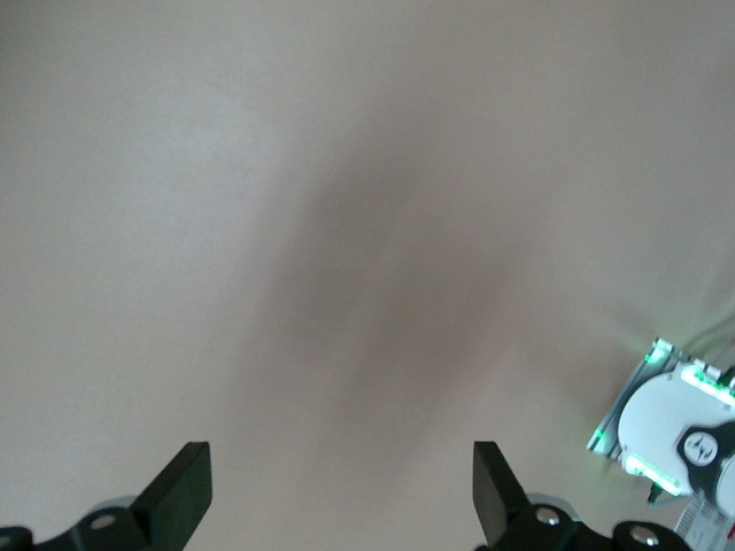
Q: Tell me the distance between the camera and point (141, 137). A rough figure will do.
A: Roughly 43 centimeters from the viewpoint.
Q: Please compute the straight-line distance between point (141, 137) and point (369, 462). A rough figure will do.
A: About 46 centimeters, straight-line.
Q: How much deeper does point (450, 414) sit in the image than point (202, 502)? A rough figure will do.
A: Around 44 centimeters deeper.
Q: Which one is more distant from the lens: point (369, 462) or point (0, 354)?
A: Point (369, 462) sits farther back.
Q: Depth estimate for point (294, 450), please. A rough figure will do.
A: About 54 centimeters.
